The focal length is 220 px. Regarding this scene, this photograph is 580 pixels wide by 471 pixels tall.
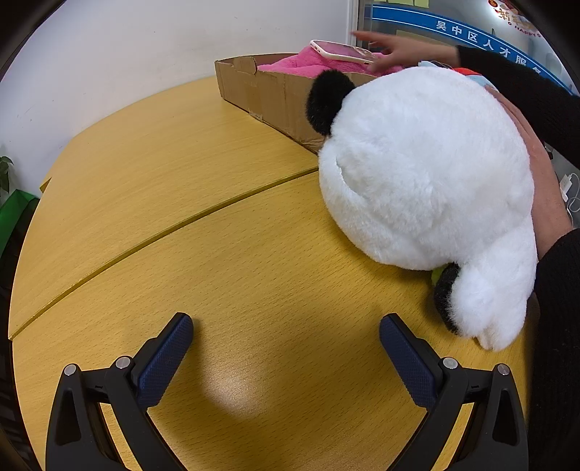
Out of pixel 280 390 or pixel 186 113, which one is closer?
pixel 280 390

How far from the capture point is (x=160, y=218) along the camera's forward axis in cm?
16.5

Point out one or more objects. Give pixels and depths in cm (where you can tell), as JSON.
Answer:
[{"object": "cardboard box", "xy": [268, 94], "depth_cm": 21.4}, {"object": "big white plush panda", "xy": [423, 173]}, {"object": "green plant", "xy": [5, 170]}, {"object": "yellow table", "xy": [181, 202], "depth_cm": 17.5}]

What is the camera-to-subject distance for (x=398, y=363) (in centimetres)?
8.5

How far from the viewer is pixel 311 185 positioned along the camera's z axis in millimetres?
188

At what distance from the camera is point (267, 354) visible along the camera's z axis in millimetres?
111

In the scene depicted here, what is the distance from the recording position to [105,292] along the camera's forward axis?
0.12m

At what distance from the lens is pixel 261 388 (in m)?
0.10

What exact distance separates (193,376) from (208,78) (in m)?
0.78

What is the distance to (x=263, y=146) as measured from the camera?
22.4 centimetres

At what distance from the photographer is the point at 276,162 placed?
0.678ft

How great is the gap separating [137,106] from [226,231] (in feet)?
1.97

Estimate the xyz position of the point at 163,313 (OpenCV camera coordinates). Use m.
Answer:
(-0.076, 0.041, 0.121)

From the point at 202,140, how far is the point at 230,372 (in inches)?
9.81

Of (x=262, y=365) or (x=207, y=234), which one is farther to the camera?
(x=207, y=234)

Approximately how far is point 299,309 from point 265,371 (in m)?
0.04

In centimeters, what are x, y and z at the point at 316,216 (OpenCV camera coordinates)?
(2.3, -2.4, 16.7)
